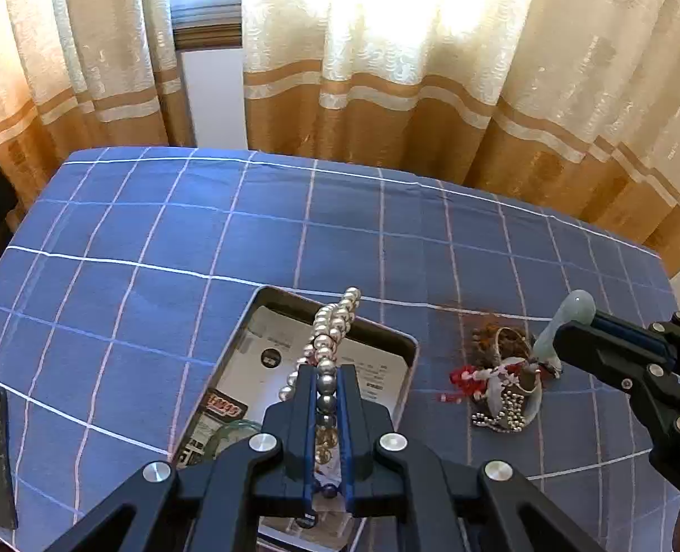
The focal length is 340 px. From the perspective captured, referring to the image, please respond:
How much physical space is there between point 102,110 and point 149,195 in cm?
43.4

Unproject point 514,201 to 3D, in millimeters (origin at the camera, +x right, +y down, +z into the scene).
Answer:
(268, -114, 470)

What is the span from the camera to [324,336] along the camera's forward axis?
0.441 feet

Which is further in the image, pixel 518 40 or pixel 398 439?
pixel 518 40

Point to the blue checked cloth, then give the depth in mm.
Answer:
(151, 258), 344 mm

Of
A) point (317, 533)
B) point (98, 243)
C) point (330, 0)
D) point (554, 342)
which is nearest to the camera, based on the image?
point (554, 342)

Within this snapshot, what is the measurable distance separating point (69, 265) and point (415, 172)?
802 mm

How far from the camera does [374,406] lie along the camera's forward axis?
97 millimetres

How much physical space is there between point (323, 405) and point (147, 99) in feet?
2.512

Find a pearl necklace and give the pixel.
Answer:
(335,327)

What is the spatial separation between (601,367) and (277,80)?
0.744 metres

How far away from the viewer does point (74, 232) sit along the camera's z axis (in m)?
0.350

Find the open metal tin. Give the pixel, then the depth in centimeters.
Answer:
(408, 348), 29.5 centimeters

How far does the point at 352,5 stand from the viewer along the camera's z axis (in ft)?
1.543

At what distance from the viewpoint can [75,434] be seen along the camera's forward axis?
0.227m

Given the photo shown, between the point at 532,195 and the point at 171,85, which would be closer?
the point at 171,85

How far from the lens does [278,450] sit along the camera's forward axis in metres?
0.073

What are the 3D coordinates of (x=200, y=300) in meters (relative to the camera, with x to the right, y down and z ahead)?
(-0.140, 0.024, 0.326)

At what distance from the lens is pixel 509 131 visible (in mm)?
690

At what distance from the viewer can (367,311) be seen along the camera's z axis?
0.345 m
